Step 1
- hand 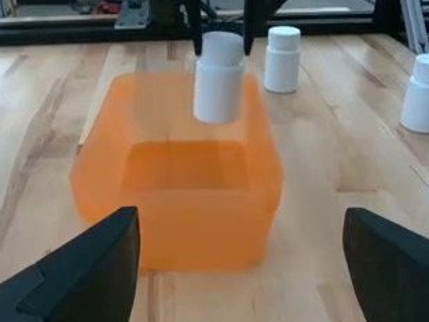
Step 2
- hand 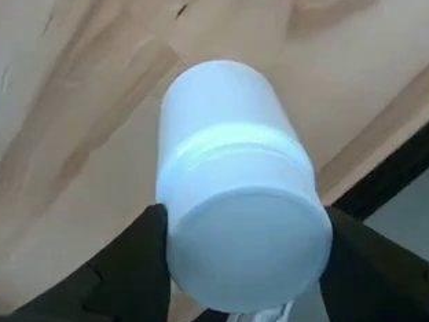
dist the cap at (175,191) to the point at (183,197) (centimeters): 0.5
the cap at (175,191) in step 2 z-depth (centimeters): 9.7
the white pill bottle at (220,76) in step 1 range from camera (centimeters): 36.2
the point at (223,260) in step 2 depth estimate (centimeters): 9.2
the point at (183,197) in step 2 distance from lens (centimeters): 9.3
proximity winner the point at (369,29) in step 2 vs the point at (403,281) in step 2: point at (403,281) in step 2
